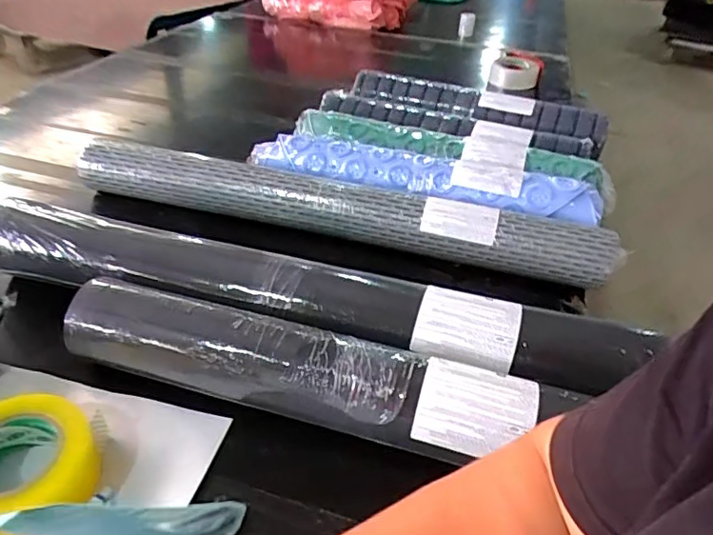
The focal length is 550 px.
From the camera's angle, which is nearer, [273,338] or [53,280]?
[273,338]

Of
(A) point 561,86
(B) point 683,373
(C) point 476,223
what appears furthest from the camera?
(A) point 561,86

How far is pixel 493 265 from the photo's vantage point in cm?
73.4

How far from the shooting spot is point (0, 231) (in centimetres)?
64.4

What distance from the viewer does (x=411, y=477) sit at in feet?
1.699

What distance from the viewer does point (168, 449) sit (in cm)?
51.9

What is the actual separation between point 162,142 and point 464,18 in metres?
1.282

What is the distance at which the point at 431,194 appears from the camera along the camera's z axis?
2.597ft

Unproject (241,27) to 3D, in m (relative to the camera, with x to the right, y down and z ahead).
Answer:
(-0.378, -0.789, 1.786)

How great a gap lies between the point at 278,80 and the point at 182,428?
1053 mm

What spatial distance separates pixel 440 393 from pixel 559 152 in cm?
57.9

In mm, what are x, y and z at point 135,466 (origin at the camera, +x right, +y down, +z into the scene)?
(-205, 185, 504)

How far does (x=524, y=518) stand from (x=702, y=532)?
0.115 m

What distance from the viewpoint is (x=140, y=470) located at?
0.501 m

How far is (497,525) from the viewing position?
1.008 feet

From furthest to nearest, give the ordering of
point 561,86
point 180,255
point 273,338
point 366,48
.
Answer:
point 366,48 > point 561,86 > point 180,255 > point 273,338

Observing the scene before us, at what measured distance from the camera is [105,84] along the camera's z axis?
1.257m

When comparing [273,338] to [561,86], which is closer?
[273,338]

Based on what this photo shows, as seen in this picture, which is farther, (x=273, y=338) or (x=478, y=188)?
(x=478, y=188)

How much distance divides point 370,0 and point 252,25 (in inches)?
17.00

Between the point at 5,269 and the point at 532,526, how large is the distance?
0.660 metres

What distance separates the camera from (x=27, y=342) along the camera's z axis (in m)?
0.651

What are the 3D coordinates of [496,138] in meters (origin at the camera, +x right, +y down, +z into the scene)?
(0.240, -0.221, 0.939)
